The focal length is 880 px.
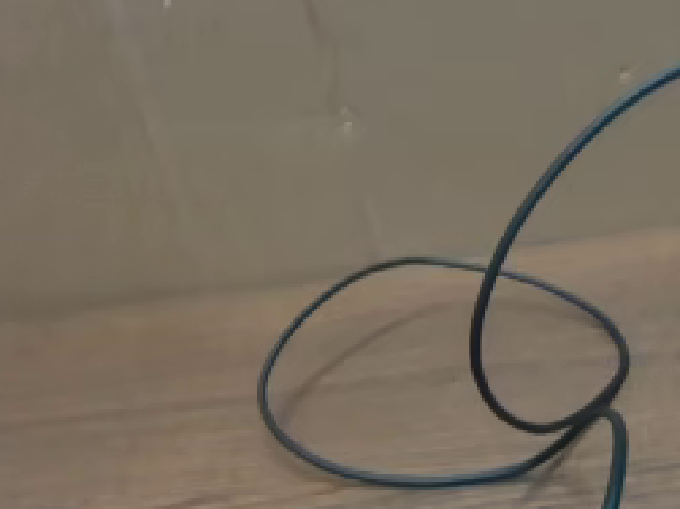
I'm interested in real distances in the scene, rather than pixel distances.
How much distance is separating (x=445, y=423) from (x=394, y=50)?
0.267m

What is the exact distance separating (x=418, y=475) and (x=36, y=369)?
35.4 centimetres

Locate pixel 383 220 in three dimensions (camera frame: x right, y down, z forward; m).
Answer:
(0.033, -0.024, 0.648)

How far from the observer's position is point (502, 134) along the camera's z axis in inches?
23.55

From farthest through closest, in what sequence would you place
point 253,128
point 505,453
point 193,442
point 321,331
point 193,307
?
point 193,307 > point 253,128 > point 321,331 > point 193,442 > point 505,453

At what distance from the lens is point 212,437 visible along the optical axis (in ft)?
1.640

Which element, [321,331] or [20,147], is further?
[20,147]

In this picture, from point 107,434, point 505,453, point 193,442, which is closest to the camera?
point 505,453

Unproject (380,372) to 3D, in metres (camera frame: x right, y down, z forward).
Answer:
(0.025, 0.070, 0.517)

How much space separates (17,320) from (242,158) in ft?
0.843

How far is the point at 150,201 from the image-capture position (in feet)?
2.266

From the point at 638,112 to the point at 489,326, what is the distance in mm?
178

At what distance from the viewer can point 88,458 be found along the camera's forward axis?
0.515 m

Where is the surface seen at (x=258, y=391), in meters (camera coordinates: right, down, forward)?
(-0.047, 0.083, 0.534)

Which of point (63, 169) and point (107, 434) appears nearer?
point (107, 434)

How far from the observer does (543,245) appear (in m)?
0.619

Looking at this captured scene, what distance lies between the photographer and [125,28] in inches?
25.00

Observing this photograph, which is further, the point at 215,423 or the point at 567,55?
the point at 567,55

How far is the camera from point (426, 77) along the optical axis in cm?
59.5

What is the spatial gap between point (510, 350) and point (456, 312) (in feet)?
0.224

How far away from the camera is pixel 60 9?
643mm

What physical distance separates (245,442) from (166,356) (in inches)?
5.98

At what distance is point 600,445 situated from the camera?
399mm
